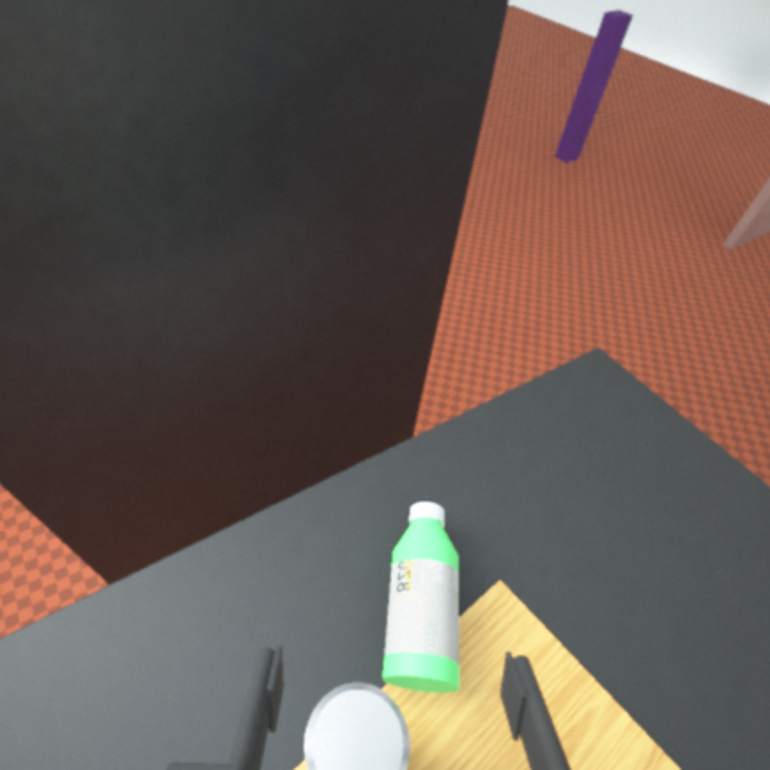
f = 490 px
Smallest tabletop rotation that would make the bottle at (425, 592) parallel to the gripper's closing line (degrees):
84 deg
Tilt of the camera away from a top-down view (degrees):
41 deg
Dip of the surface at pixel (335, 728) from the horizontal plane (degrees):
0 deg
